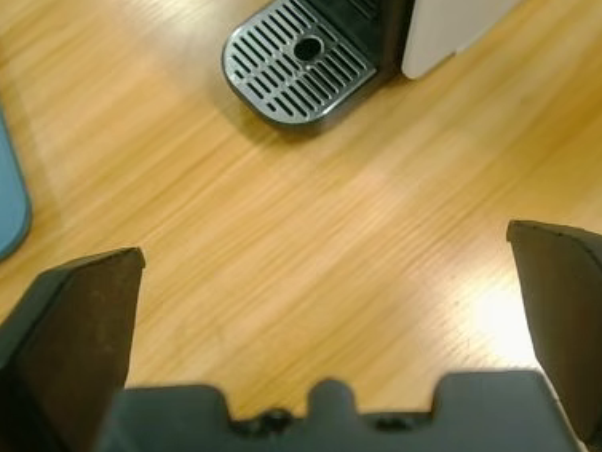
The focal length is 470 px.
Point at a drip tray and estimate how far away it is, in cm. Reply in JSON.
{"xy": [293, 67], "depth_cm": 29.6}
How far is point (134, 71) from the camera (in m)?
0.33
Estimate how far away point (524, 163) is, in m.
0.31
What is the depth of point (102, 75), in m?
0.32
